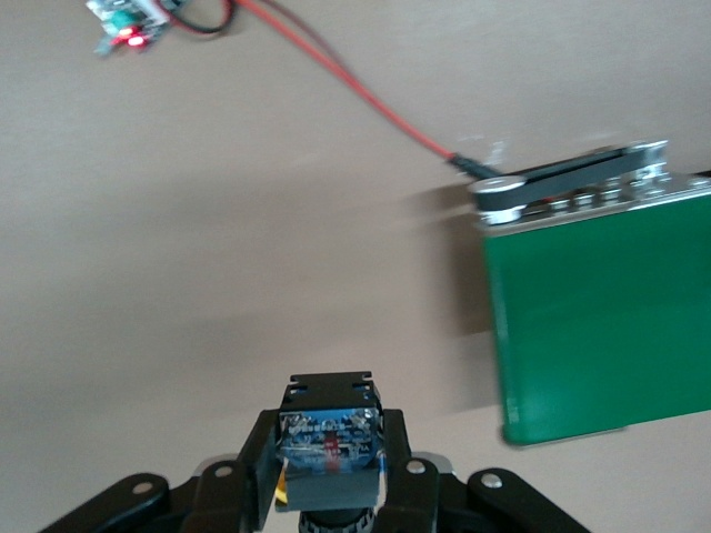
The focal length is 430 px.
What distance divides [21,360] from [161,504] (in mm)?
303

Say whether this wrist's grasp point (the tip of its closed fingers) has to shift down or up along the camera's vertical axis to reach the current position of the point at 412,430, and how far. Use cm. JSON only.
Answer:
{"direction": "down", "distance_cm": 7.3}

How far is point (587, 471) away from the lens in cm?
39.2

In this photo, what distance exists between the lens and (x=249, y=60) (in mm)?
260

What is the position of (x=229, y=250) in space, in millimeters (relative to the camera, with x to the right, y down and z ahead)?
(-91, -15, 302)

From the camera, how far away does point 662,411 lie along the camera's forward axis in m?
0.280

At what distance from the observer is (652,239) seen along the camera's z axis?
0.238 meters

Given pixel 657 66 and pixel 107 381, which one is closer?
pixel 657 66

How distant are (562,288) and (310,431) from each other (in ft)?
0.575

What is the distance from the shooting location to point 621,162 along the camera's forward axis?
0.809ft

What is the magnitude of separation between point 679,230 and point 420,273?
15.6 centimetres

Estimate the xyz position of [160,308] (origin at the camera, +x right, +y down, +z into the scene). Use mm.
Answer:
(-146, 27, 315)

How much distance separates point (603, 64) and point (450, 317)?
195 millimetres

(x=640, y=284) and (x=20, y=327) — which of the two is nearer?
(x=640, y=284)

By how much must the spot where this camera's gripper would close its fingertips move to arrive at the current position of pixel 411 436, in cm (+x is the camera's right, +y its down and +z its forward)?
(5.5, 8.0, 20.4)

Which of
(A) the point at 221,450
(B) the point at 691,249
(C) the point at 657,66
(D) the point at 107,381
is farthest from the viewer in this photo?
(A) the point at 221,450

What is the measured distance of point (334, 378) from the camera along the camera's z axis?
167 millimetres

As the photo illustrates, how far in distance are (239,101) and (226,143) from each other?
0.028 metres

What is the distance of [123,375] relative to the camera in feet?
1.096

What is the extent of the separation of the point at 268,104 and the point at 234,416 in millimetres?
243

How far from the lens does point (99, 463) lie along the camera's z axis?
14.30 inches

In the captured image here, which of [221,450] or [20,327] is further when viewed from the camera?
[221,450]

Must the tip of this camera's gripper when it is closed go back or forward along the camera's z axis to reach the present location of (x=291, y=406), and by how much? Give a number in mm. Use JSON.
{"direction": "back", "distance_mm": 19}

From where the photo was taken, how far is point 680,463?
393 mm

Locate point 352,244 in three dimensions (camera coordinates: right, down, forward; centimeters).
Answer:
(-0.4, -1.9, 30.5)

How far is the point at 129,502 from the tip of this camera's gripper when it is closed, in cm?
7.7

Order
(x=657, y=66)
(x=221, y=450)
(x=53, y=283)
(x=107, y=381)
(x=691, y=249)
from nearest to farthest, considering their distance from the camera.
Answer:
(x=691, y=249) → (x=657, y=66) → (x=53, y=283) → (x=107, y=381) → (x=221, y=450)
